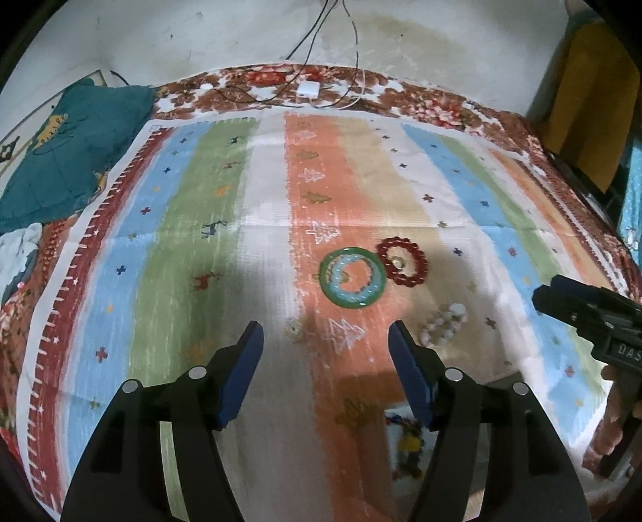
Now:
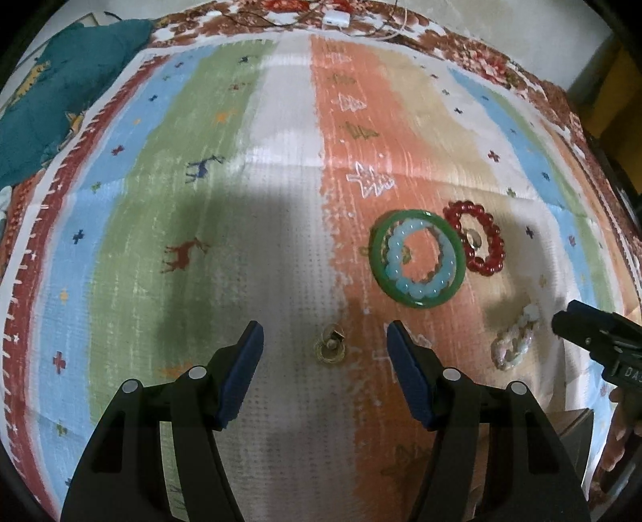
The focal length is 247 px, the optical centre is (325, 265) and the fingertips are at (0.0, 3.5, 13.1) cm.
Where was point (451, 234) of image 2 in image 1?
[378, 261]
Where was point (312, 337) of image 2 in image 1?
[282, 326]
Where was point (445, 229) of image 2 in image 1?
[374, 258]
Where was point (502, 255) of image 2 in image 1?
[425, 271]
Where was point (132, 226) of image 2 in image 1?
[166, 263]
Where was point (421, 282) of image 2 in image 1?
[355, 293]
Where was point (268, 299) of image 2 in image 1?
[257, 305]
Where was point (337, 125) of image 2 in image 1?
[301, 194]
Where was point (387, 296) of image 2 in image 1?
[330, 302]
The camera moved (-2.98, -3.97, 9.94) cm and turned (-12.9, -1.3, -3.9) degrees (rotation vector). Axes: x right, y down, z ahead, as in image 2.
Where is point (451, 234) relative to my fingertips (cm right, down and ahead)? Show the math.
Match in image 1: (378, 261)
Lens distortion: too large to triangulate
Depth ≈ 17.3 cm
Right of the camera ≈ 9.8 cm
Down from the camera ≈ -2.4 cm
Offset = (right, down, depth) - fingertips = (9.8, -2.4, 17.3) - (0.0, 3.5, 13.1) = (9.8, -5.9, 4.2) cm
Would the fingertips close on that exact spot? no
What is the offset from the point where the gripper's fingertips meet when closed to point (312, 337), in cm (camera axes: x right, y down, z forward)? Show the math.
Match in image 1: (282, 326)
Lens distortion: small
Corrected for the turn = (282, 326) rotated by (12.9, 1.3, 3.9) degrees = (287, 266)
Disparity in y = 266 - 337 = -71 px
Pixels from centre = 266 - 265 = 1 px
Depth = (focal length · move down - pixels from centre · move ahead) / disparity = (247 · (-3.97) - 1 · 9.94) / (-71) = (-980.59 - 9.94) / (-71) = -990.53 / (-71) = 14.0 cm
Right of the camera ≈ -0.7 cm
Down from the camera ≈ 4.3 cm
Offset = (right, down, depth) - fingertips = (-0.7, 4.3, 14.0) - (0.0, 3.5, 13.1) = (-0.7, 0.8, 0.9) cm
Would the fingertips close on that exact spot? maybe
